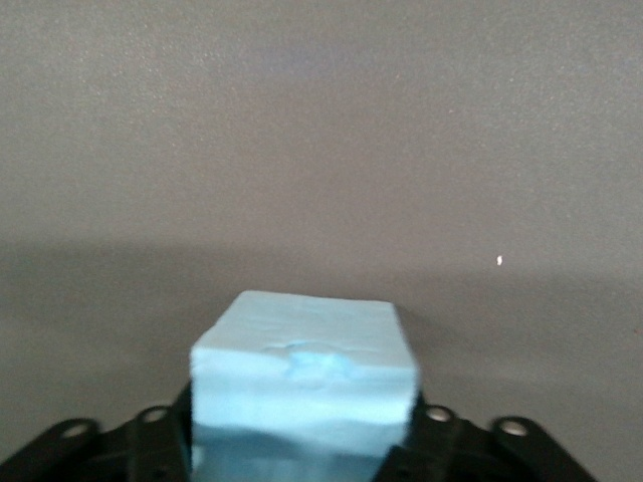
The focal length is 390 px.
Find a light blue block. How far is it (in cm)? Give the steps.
Position in the image: (306, 381)
Opposite edges: (192, 386), (417, 386)
Size in the image = 417 - 192 = 225 px
Real size ~ 6.0 cm
Distance = focal length * real size / size in the image = 390 * 6.0 / 225 = 10.4 cm
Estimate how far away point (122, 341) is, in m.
0.16
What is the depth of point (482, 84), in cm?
14.5
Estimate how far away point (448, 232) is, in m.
0.15
